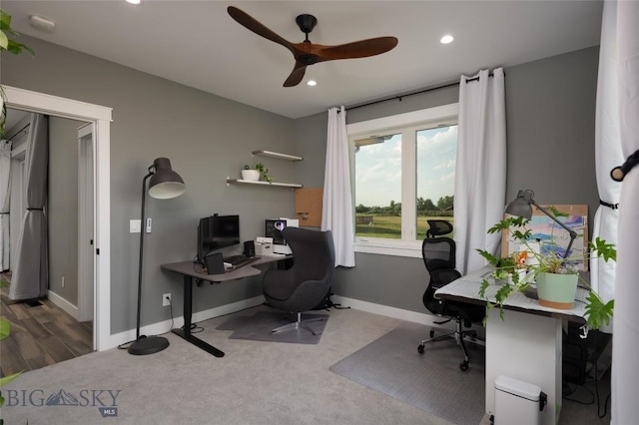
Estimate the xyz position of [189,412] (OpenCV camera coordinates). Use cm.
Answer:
(-83, 127, 204)

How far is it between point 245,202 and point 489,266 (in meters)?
2.86

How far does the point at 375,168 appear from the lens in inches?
165

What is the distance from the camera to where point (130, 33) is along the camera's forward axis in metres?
2.46

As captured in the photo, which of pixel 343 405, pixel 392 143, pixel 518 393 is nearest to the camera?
pixel 518 393

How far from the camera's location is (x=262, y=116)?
4340mm

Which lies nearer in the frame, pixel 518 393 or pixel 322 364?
pixel 518 393

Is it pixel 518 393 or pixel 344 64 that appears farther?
pixel 344 64

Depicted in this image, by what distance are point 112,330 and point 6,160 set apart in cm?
447

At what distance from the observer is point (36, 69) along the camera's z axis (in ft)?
8.28

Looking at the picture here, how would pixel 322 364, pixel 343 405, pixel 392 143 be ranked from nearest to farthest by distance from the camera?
1. pixel 343 405
2. pixel 322 364
3. pixel 392 143

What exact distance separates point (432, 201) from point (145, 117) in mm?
3187

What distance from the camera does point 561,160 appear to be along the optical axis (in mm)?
2838

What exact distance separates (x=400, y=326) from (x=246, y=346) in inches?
65.6

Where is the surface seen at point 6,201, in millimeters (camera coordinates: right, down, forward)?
(-5189, -190, 5328)

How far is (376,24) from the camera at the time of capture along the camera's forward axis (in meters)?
2.38

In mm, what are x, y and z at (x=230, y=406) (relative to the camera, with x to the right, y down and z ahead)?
(-587, 1276, 2111)

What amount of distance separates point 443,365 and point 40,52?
4.12 metres

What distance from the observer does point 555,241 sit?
282cm

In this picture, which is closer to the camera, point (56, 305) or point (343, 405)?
point (343, 405)

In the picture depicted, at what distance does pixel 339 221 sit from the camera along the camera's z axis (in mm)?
4172

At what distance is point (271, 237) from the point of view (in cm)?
408

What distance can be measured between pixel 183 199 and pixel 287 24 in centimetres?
208
